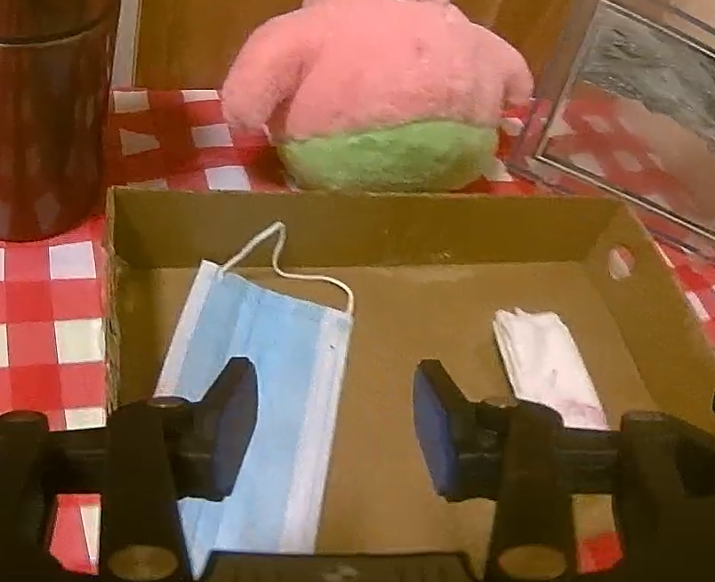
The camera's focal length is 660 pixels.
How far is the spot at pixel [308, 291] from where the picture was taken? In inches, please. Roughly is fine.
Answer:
About 15 in.
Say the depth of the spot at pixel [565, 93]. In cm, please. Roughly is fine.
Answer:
About 48 cm.
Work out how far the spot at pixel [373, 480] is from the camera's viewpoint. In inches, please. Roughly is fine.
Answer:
About 13 in.
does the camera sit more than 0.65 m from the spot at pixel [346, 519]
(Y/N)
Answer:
N.
